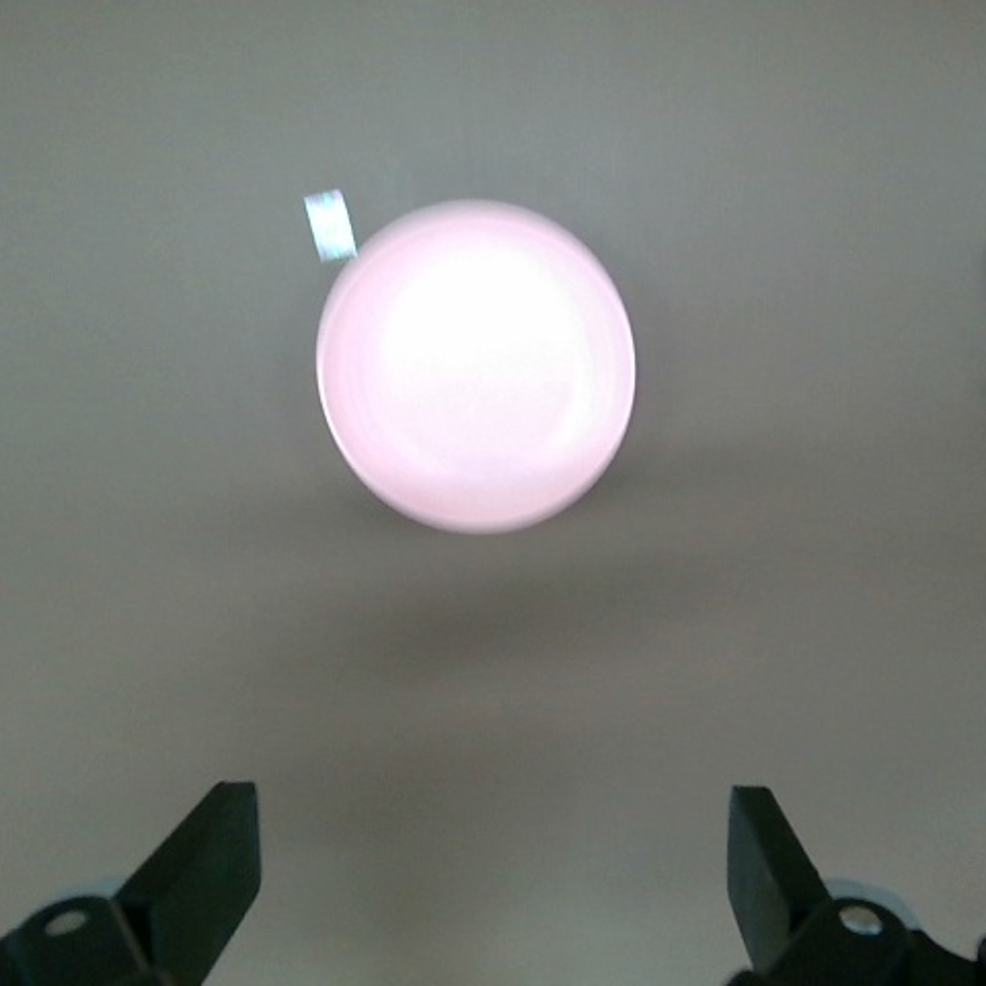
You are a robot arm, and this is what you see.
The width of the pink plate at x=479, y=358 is 197 mm.
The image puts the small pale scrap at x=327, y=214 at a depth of 491 mm.
